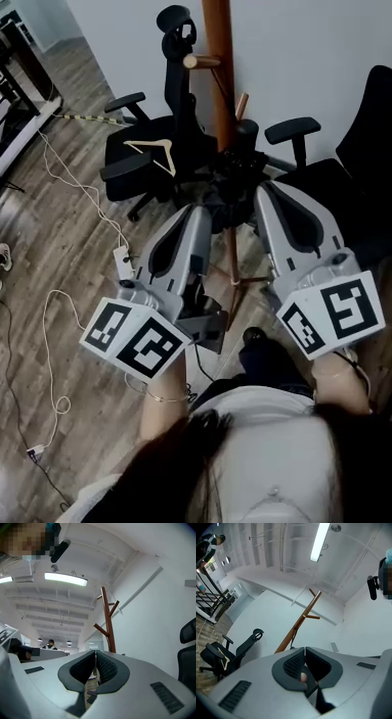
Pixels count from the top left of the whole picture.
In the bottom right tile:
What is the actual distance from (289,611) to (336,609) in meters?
1.324

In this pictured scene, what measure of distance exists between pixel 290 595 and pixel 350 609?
1675 millimetres

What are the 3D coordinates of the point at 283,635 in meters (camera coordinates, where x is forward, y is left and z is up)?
(1.101, 0.198, -0.268)

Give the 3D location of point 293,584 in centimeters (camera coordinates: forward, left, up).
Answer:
(168.4, 3.5, 119.1)

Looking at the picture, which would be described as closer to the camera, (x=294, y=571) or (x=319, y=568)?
(x=319, y=568)

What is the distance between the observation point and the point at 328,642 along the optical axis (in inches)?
41.47

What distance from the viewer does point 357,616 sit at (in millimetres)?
796

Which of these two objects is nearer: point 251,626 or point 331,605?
point 251,626

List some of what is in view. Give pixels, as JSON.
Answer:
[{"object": "dark strap", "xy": [292, 639]}]

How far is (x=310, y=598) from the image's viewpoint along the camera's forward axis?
1462 millimetres

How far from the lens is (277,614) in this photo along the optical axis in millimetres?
1271

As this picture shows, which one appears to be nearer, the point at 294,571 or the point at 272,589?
the point at 272,589

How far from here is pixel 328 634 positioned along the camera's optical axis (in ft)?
3.697

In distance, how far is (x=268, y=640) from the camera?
104.7cm

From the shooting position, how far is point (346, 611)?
1.229 meters

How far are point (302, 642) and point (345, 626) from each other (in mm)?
1118

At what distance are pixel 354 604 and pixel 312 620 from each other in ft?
4.047

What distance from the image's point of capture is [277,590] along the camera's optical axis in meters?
1.533
